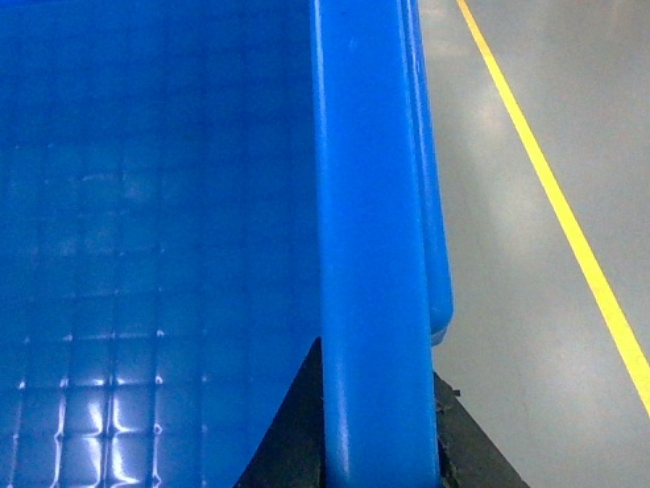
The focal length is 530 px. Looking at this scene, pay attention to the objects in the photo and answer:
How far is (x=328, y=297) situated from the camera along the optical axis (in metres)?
0.08

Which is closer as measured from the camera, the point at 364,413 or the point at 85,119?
the point at 364,413

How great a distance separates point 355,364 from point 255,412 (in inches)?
6.62

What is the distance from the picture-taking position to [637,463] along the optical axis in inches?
44.13

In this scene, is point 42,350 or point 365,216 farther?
point 42,350

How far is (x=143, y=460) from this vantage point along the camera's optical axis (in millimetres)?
227

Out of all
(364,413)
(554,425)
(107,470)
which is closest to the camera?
(364,413)

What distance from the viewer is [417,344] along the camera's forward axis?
0.08 m

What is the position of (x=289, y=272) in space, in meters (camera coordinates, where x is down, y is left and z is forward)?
(0.013, 0.016, 0.242)

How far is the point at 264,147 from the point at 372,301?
0.19 metres

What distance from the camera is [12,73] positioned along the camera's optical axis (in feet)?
0.91

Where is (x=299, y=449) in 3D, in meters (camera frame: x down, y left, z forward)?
(0.027, 0.003, 0.071)

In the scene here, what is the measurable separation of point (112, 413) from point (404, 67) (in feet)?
0.68

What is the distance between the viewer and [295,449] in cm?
7.1

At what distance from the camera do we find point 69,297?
252 mm

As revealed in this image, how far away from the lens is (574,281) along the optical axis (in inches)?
59.78

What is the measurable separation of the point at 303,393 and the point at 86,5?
0.914 feet

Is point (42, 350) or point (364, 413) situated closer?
point (364, 413)

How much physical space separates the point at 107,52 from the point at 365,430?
0.27 meters

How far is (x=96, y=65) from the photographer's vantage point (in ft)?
0.90

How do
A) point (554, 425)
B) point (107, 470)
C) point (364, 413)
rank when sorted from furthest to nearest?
point (554, 425) > point (107, 470) > point (364, 413)

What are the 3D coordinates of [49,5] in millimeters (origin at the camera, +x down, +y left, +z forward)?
(-130, 151, 279)
